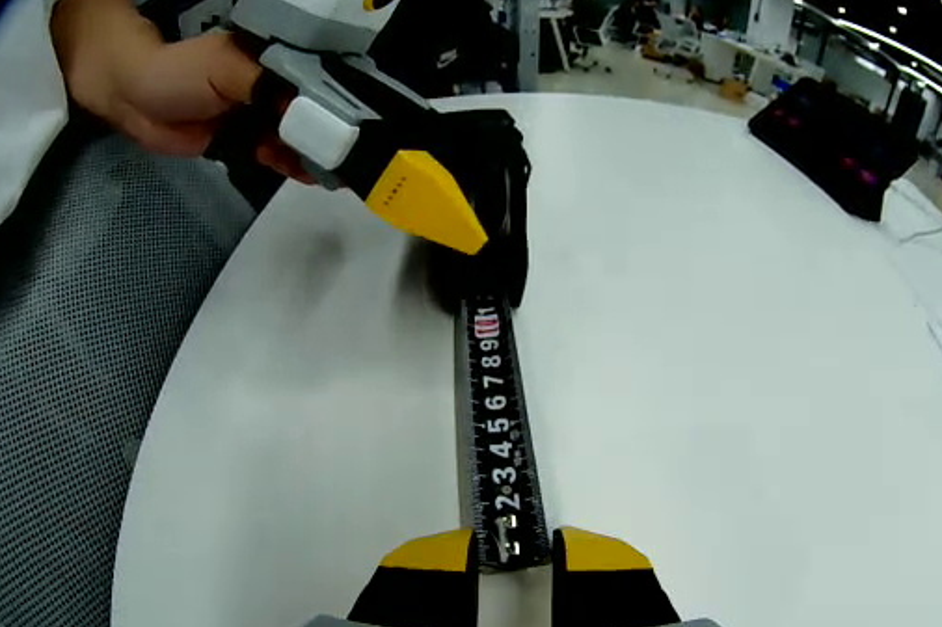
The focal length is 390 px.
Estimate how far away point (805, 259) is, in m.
0.241
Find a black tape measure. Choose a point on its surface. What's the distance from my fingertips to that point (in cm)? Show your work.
Where the fingertips would meet: pixel (527, 512), depth ≈ 12.5 cm
Black tape measure: pixel (501, 492), depth ≈ 11.7 cm
Ahead = object depth - fingertip depth = 11.7 - 12.5 = -0.8 cm
Right of the fingertips ≈ -0.8 cm
Down from the fingertips ≈ -1.2 cm
Straight-line distance = √(ahead² + right² + down²) = √((-0.8)² + (-0.8)² + (-1.2)²) = 1.6 cm
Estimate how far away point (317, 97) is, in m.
0.122
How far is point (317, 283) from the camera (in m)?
0.212
